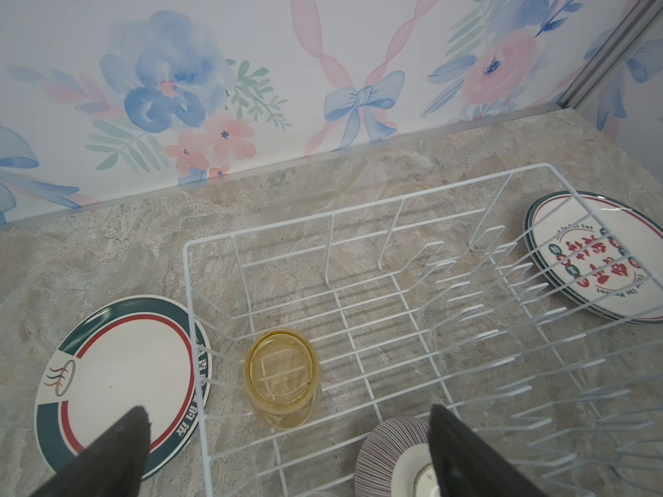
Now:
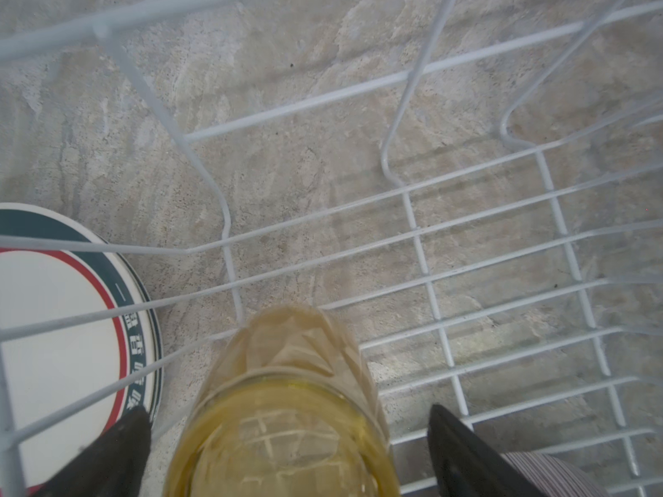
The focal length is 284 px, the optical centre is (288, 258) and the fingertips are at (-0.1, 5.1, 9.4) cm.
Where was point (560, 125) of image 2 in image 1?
[407, 265]
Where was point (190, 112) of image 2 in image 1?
[233, 257]
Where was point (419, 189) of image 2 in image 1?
[342, 290]
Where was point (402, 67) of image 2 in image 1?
[332, 241]
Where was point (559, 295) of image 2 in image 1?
[409, 336]
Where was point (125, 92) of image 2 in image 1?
[202, 248]
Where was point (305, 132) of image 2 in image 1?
[288, 266]
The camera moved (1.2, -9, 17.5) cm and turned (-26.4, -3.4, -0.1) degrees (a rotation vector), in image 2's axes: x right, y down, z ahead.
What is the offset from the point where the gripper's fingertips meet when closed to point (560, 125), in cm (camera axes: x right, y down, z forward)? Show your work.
In image 1: (407, 265)
Lens distortion: small
Corrected for the turn = (407, 265) rotated by (26.4, 3.4, 0.1) degrees = (441, 124)
Disparity in x = 441 − 560 = -119 px
Pixels from centre = 441 − 288 = 153 px
Depth = (focal length × move right − pixels from centre × move ahead) / disparity = (284 × 1.2 − 153 × 17.5) / (-119) = (340.8 − 2677.5) / (-119) = -2336.7 / (-119) = 19.6 cm
Right of the camera ≈ 18.8 cm
Down from the camera ≈ -8.6 cm
From the fingertips = (right, down, depth) − fingertips = (18.8, -8.6, 19.6) − (-0.1, 5.1, 9.4) = (18.9, -13.7, 10.2) cm
Between the fingers? no
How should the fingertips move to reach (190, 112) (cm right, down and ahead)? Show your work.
In image 1: (233, 257)
Lens distortion: small
Corrected for the turn = (233, 257) rotated by (26.4, 3.4, 0.1) degrees = (245, 116)
Disparity in x = 245 − 190 = 55 px
Pixels from centre = 245 − 288 = -43 px
Depth = (focal length × move right − pixels from centre × move ahead) / disparity = (284 × 1.2 − (-43) × 17.5) / 55 = (340.8 − (-752.5)) / 55 = 1093.3 / 55 = 19.9 cm
Right of the camera ≈ -6.9 cm
Down from the camera ≈ -9.5 cm
From the fingertips = (right, down, depth) − fingertips = (-6.9, -9.5, 19.9) − (-0.1, 5.1, 9.4) = (-6.8, -14.6, 10.5) cm
Between the fingers? no
